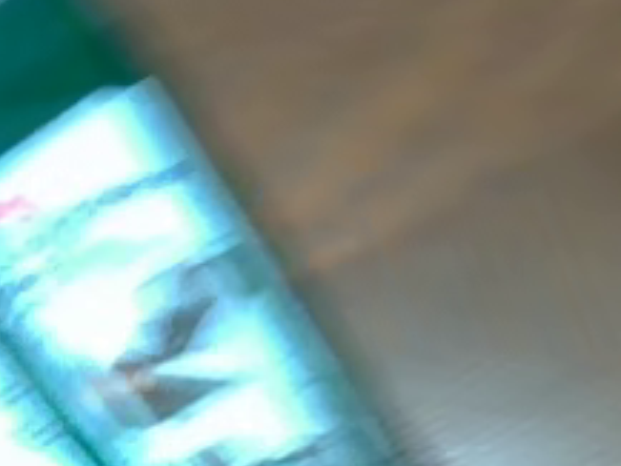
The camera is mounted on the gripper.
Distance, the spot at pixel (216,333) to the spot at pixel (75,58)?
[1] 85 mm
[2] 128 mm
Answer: 1
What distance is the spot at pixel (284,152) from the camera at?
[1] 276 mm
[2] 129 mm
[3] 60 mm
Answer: 1
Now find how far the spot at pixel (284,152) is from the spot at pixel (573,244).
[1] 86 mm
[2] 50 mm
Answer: 1
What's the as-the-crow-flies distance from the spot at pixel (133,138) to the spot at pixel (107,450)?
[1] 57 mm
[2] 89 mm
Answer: 2
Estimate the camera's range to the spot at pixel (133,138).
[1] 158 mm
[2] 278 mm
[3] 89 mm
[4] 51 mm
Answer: 2
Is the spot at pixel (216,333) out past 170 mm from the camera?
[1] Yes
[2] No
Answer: 1
